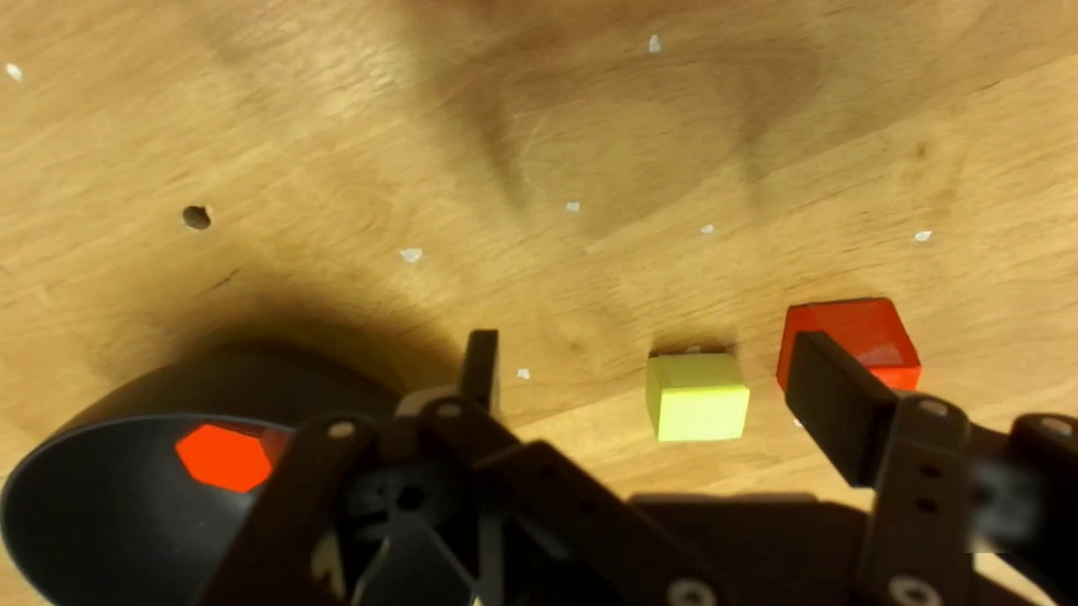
Prompt: the yellow-green block at pixel <697, 392> how wide
Tell me briefly.
Response: Maybe 4.0 centimetres.

Prompt: How far away does the yellow-green block at pixel <697, 392> sit from the point where this was shot? Tell me briefly.
Response: About 24.0 centimetres.

Prompt: what depth is the red block at pixel <862, 325> at
Answer in a sentence.
Response: It's about 24.1 centimetres away.

